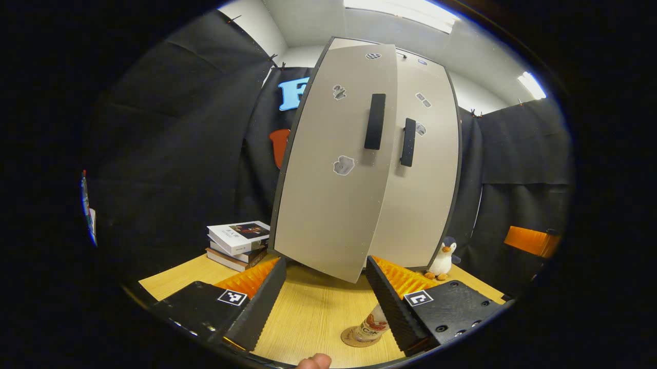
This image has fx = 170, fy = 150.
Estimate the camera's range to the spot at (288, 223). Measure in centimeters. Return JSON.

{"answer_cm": 41.7}

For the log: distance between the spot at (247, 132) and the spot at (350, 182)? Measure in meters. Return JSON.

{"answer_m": 0.960}

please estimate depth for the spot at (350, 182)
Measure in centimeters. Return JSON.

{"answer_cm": 34.3}

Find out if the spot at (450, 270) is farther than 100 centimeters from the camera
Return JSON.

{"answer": false}

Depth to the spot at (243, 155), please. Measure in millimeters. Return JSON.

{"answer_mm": 971}

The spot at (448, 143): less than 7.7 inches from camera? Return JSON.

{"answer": false}

